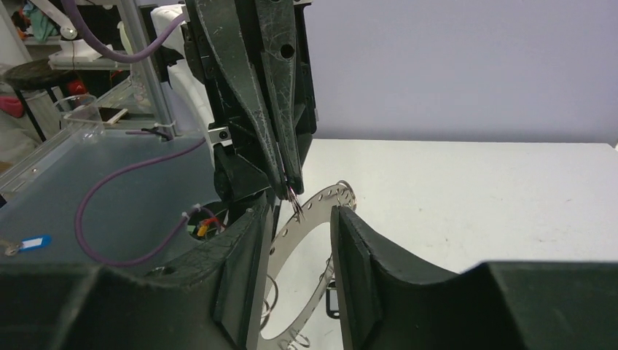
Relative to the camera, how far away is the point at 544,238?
49.2 cm

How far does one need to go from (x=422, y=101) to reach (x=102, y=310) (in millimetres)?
730

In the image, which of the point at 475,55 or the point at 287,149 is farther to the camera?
the point at 475,55

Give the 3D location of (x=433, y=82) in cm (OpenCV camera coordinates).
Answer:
(26.6, -19.2, 65.9)

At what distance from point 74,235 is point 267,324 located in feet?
1.192

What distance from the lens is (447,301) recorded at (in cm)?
3.9

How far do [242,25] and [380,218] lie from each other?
1.385 ft

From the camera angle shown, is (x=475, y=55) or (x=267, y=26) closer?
(x=267, y=26)

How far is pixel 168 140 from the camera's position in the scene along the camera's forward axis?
2.428ft

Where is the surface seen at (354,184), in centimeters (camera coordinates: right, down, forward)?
(9.1, 1.8, 60.7)

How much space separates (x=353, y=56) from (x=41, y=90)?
165.5 centimetres

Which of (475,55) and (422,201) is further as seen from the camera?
(475,55)

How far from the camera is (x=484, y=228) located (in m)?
0.510

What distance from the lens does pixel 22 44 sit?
2.127m

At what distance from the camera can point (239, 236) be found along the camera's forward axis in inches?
4.08

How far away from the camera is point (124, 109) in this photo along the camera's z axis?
85.8cm

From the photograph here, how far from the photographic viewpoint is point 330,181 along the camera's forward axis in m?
0.613

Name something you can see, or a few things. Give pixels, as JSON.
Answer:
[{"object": "keyring", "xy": [294, 223]}]
